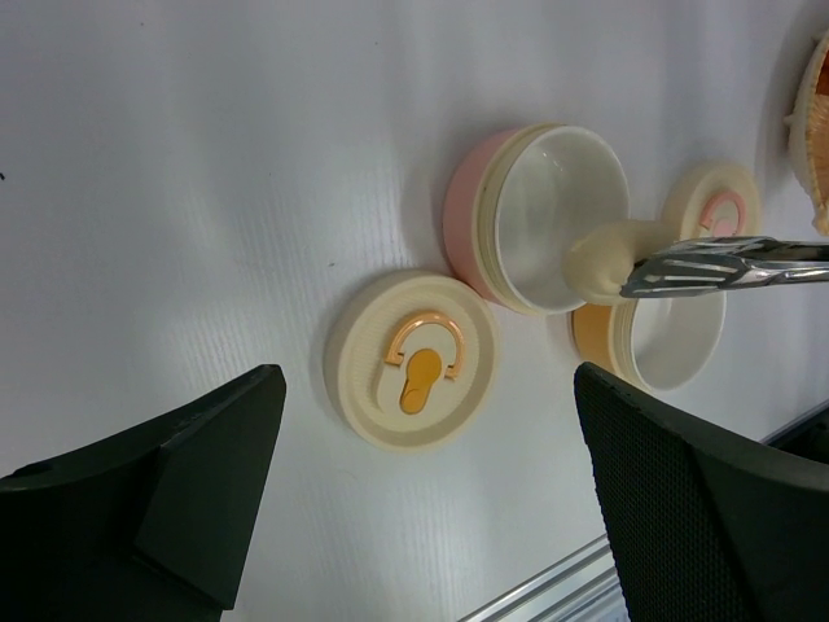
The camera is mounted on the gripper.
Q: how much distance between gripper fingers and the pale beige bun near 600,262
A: It measures 6.5 inches.
